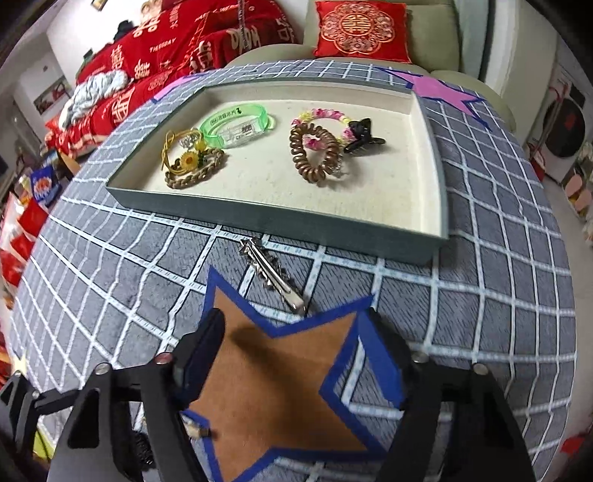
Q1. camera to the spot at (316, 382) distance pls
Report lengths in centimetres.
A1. 10.7 cm.

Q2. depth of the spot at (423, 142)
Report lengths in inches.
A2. 6.8 in.

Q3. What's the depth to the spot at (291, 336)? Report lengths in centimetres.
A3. 12.3 cm.

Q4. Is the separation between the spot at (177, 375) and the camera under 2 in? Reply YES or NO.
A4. NO.

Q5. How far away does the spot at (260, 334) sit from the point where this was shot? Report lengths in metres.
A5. 0.124 m.

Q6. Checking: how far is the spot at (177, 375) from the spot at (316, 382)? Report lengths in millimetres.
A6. 75 mm.

